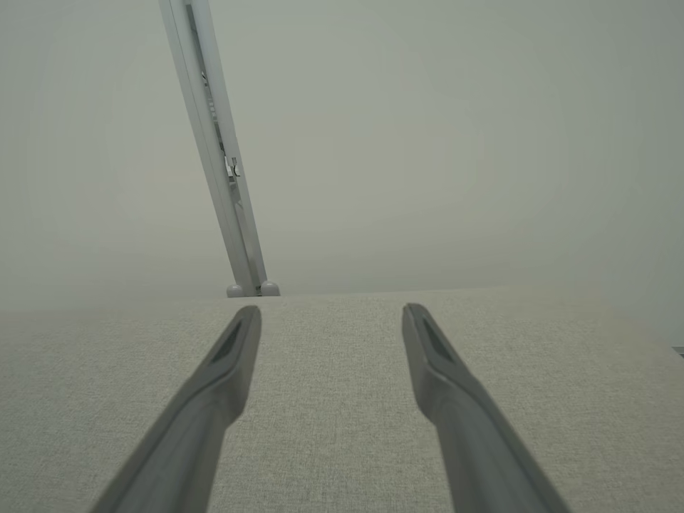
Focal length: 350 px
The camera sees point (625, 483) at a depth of 206 millimeters.
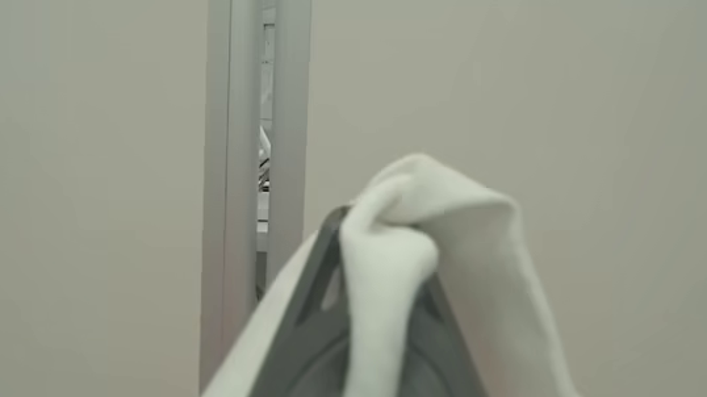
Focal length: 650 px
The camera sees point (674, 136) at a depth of 384 millimeters.
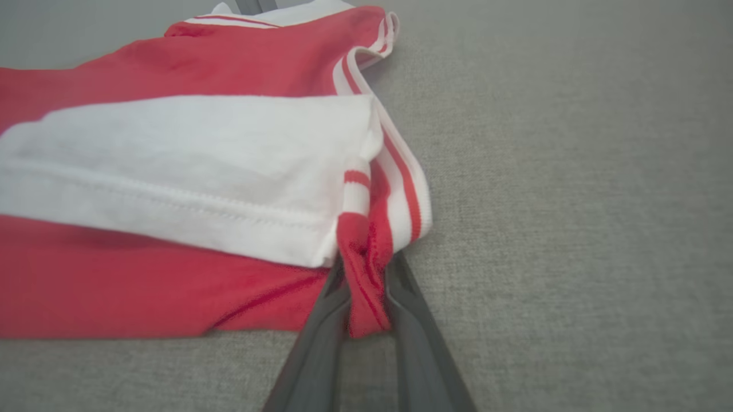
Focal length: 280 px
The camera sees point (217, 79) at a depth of 166 millimeters.
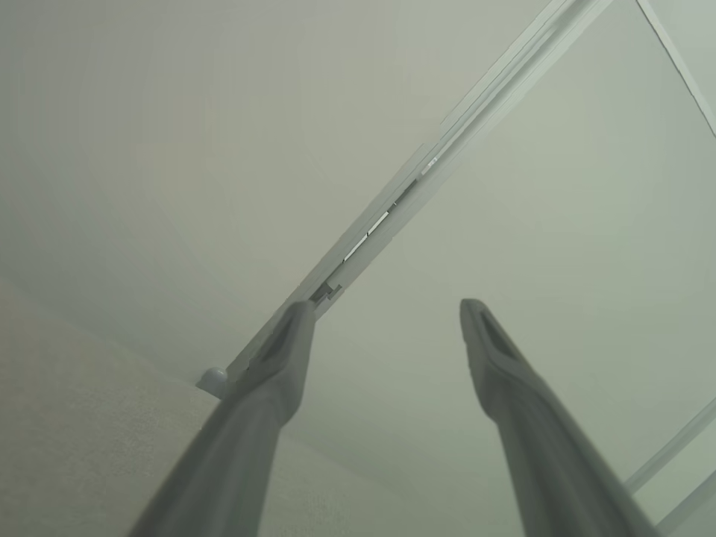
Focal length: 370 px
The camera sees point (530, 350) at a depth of 780 millimeters.
